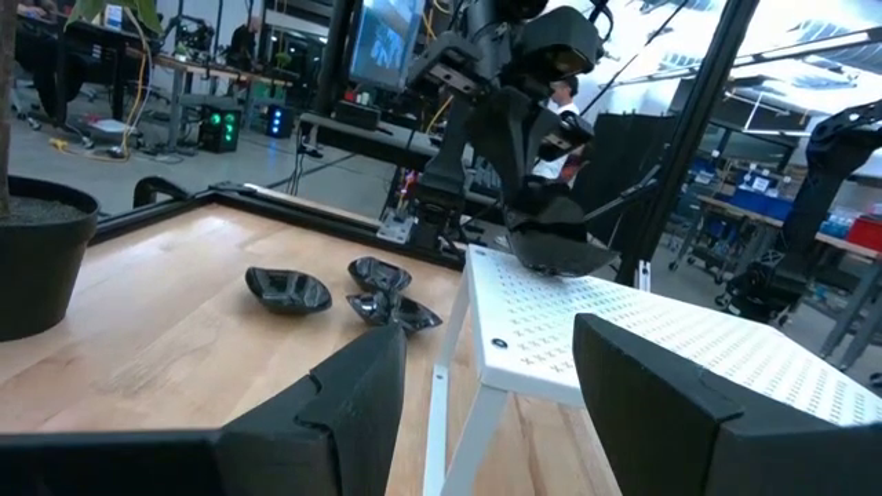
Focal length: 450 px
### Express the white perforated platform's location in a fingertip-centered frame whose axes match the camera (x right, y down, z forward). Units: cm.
(4.9, 1.6, 20.4)

